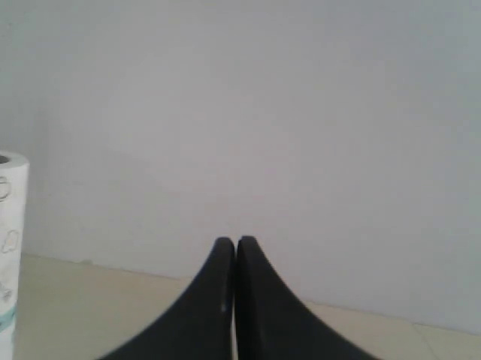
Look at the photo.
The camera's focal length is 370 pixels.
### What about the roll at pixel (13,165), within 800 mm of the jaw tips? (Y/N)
Y

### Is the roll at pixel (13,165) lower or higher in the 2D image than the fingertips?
higher

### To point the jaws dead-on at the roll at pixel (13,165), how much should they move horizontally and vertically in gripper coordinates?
217 mm to the left, 57 mm down

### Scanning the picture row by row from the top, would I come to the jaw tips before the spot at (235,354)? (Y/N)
Y

